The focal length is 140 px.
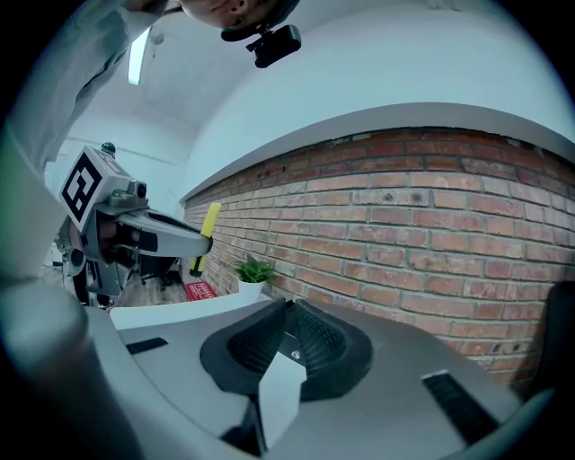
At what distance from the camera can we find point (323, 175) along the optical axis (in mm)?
519

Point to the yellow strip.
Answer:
(207,232)

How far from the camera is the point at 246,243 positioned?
0.778 meters

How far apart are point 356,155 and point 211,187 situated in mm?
1465

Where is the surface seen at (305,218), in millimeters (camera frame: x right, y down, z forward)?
(70, -45, 543)

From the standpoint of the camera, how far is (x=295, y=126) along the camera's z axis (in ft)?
1.473

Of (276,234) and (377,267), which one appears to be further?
(276,234)

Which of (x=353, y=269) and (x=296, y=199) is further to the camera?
(x=296, y=199)

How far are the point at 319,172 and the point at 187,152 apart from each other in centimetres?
337.5

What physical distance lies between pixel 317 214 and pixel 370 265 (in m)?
0.261

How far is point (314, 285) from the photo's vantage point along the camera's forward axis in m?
0.477

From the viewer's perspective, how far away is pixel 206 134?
61.66 inches

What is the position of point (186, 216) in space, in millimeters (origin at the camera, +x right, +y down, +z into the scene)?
(-1889, -259, 2164)

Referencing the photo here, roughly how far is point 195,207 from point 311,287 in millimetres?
2016

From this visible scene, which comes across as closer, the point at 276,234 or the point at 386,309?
the point at 386,309

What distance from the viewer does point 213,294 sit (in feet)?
3.087

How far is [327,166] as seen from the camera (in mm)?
513

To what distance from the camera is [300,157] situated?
609 mm
